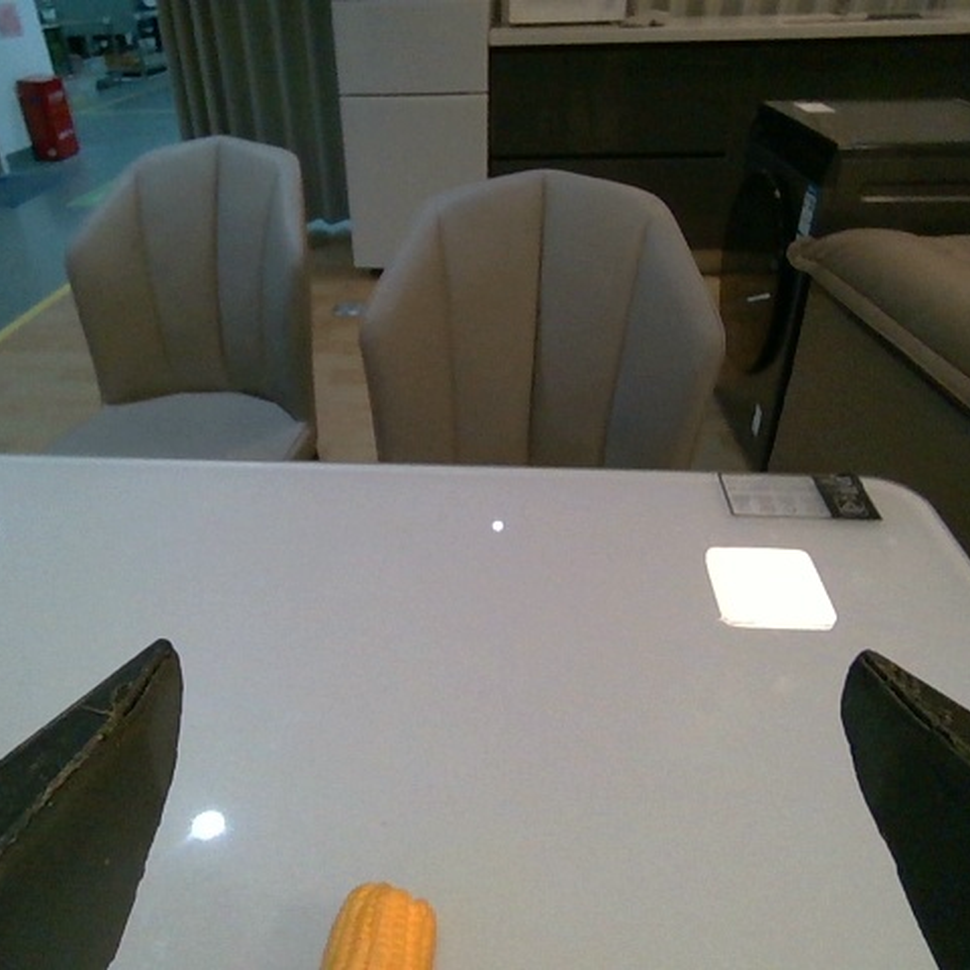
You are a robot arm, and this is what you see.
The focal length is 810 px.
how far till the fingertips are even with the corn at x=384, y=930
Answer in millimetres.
140 millimetres
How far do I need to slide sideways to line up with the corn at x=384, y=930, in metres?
0.036 metres left
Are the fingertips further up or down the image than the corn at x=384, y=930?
up
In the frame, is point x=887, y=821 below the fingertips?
yes
